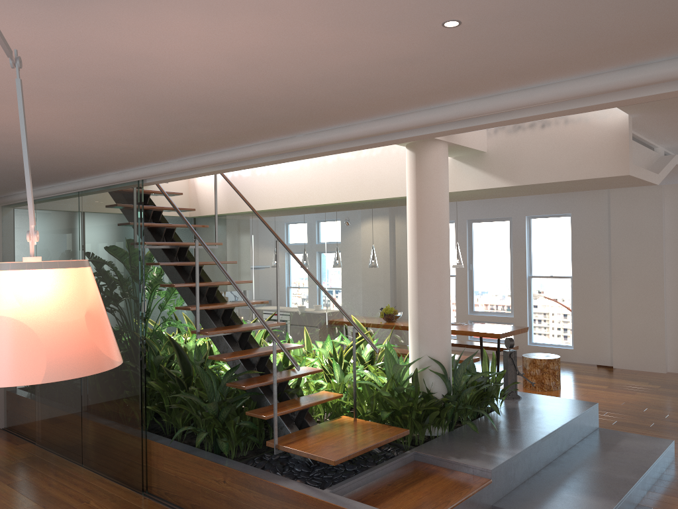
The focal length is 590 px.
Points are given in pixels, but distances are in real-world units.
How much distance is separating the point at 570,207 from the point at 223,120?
771 centimetres

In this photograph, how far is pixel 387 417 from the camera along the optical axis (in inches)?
172

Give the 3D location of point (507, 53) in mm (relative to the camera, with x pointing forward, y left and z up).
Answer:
(1882, -540, 644)

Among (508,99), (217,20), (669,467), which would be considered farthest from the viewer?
(669,467)

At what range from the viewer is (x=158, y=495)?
167 inches

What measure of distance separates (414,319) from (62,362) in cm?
355

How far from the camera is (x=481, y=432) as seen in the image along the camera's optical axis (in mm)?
4414

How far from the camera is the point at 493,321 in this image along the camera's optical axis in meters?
10.1

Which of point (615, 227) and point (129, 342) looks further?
point (615, 227)

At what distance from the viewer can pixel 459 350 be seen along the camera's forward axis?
10.5 m

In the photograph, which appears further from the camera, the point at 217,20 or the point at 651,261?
the point at 651,261

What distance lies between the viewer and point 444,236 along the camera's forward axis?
177 inches

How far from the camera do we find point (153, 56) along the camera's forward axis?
1863mm

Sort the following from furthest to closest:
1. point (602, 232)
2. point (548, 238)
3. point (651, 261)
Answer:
1. point (548, 238)
2. point (602, 232)
3. point (651, 261)

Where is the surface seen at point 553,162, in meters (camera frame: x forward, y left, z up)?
(4.62, -1.69, 0.72)

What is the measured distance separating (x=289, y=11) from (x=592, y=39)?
0.92 metres

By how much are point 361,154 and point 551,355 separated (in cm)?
377

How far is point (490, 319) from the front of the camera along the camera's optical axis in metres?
10.1

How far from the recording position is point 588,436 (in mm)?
4978

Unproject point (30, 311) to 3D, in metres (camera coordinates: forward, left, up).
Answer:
(1.15, 0.61, -0.11)

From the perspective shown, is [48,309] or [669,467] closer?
[48,309]

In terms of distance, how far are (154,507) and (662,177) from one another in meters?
4.81

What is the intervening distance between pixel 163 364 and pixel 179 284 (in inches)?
45.2
